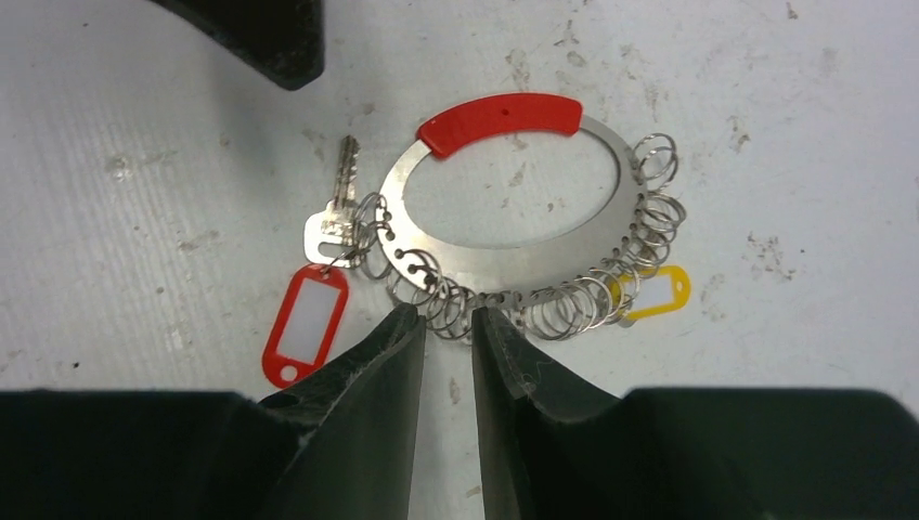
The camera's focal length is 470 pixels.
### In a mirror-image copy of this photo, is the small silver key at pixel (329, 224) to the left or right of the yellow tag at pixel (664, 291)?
right

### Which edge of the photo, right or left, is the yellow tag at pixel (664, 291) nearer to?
right

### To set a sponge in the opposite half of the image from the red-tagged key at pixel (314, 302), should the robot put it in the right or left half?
right

